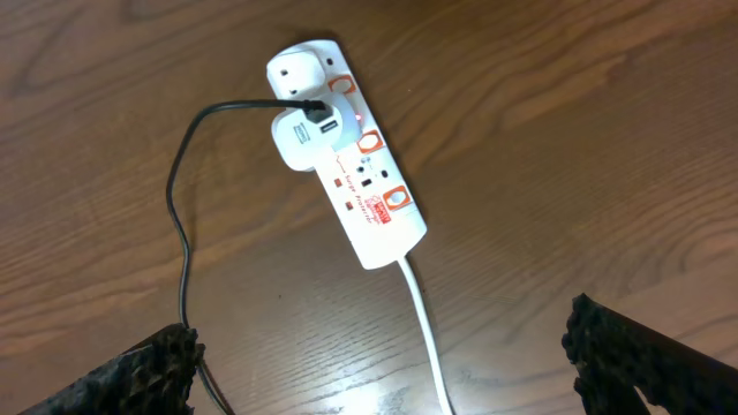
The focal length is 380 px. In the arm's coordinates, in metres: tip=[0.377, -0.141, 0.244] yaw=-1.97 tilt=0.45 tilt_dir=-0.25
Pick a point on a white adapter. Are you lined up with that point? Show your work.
White adapter: at (334, 144)
Spot straight below the gripper: (385, 251)
Error right in the picture: about -0.038 m
Error up in the picture: about 0.086 m
Picture right, in the arm's axes = (cos(yaw), sin(yaw)) = (cos(-1.97), sin(-1.97)) = (-0.389, -0.921)
Picture up, in the arm's axes = (-sin(yaw), cos(yaw)) = (0.921, -0.389)
Move = error right * picture right + error up * picture up = -0.038 * (-0.389, -0.921) + 0.086 * (0.921, -0.389) = (0.094, 0.002) m
New position = tip + move = (0.377, -0.141) + (0.094, 0.002) = (0.471, -0.139) m
Length of the move = sqrt(0.094^2 + 0.002^2) = 0.094 m
Lined up (within 0.02 m)? 0.094 >= 0.02, so no
